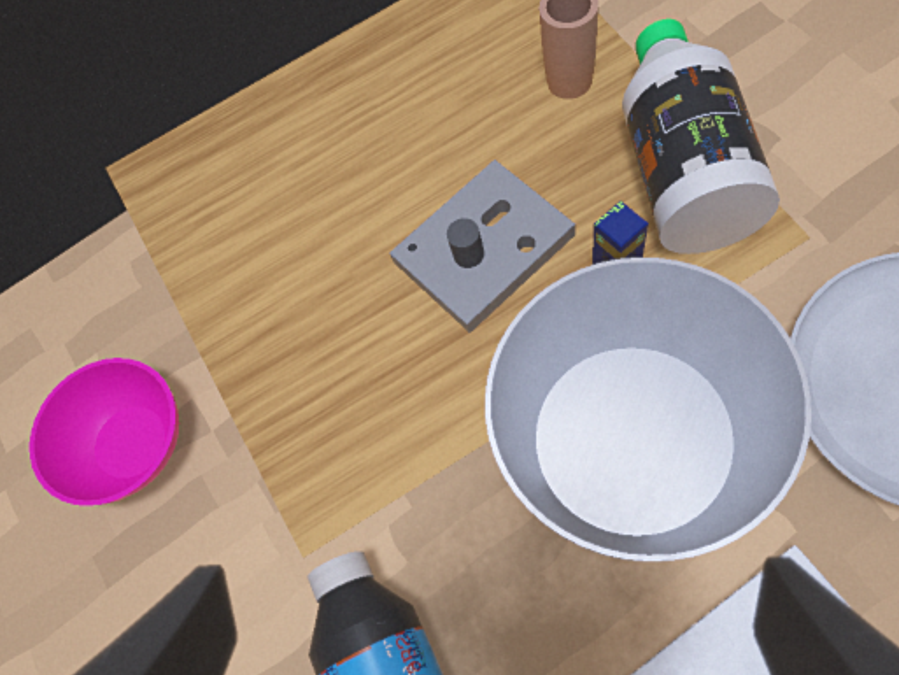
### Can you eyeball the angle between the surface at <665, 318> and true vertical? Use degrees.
18°.

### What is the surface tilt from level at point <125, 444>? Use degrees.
0°.

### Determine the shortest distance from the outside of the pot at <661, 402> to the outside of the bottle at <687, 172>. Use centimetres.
4.3 cm.

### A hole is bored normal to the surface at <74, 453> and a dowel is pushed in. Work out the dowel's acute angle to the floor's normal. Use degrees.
49°.

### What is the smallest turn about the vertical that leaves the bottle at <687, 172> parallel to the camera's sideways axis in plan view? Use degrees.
82°.

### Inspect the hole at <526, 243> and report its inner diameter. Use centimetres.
1.1 cm.

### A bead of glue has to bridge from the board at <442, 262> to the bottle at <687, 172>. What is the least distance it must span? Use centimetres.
4.4 cm.

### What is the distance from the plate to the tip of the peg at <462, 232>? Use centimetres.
2.4 cm.

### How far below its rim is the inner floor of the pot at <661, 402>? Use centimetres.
6.5 cm.

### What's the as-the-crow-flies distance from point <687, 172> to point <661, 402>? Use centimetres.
12.1 cm.

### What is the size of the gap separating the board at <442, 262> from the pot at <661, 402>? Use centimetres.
5.2 cm.

